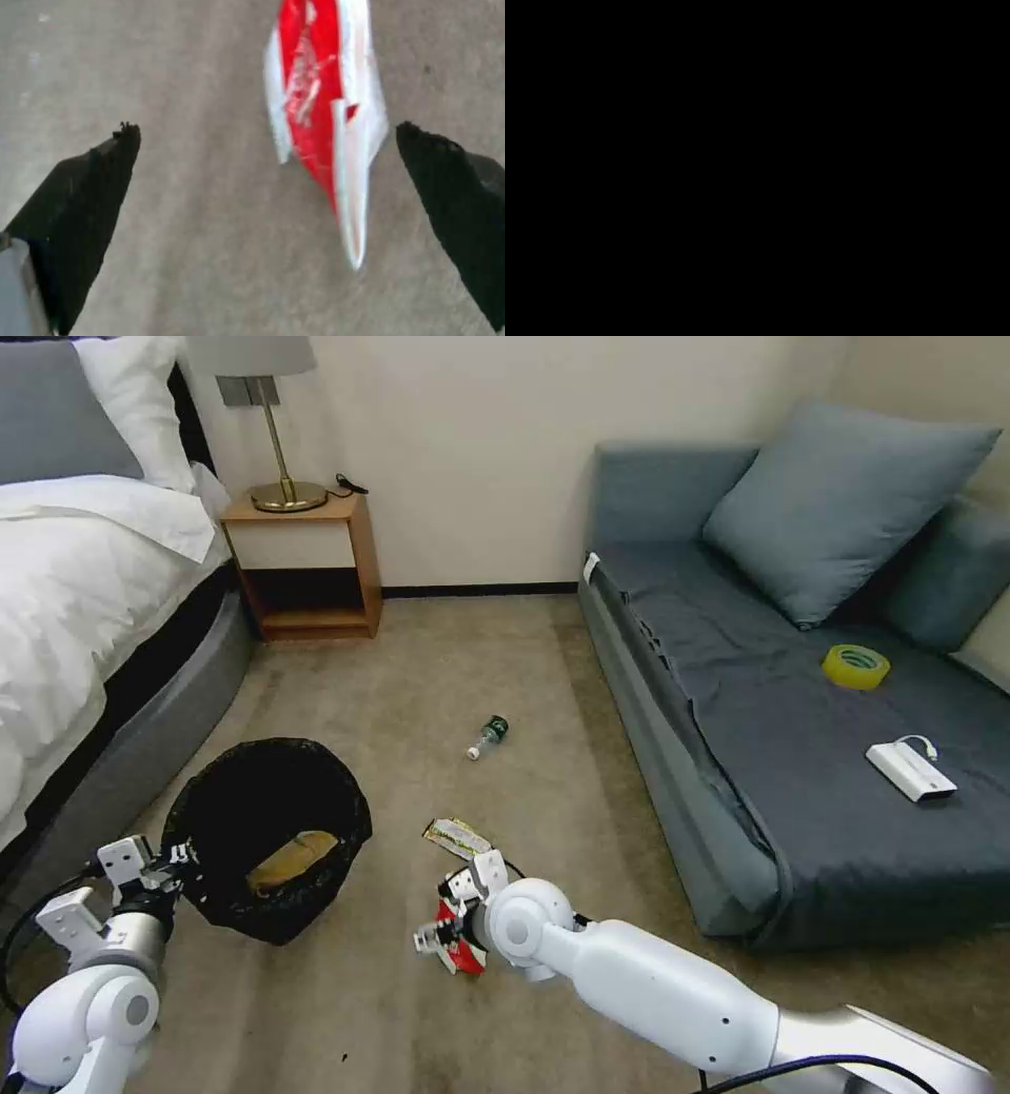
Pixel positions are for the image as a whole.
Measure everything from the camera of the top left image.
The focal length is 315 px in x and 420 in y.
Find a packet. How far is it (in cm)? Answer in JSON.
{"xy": [320, 93], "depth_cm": 19.7}
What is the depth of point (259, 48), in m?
0.256
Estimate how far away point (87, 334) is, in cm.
29.1
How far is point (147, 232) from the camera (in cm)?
27.8
